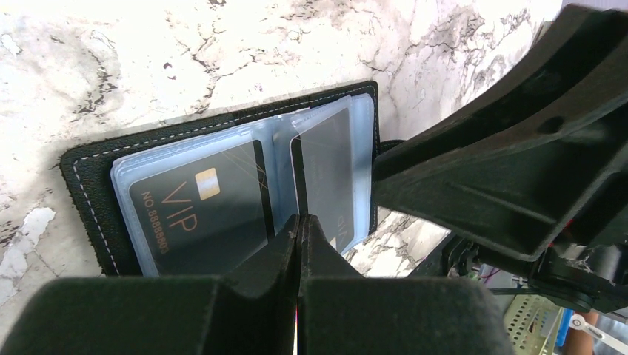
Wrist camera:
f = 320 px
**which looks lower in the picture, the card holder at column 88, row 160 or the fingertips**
The fingertips

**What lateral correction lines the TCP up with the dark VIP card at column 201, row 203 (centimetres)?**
Left by 3.7 cm

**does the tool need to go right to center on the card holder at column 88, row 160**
No

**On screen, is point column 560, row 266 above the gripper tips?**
No

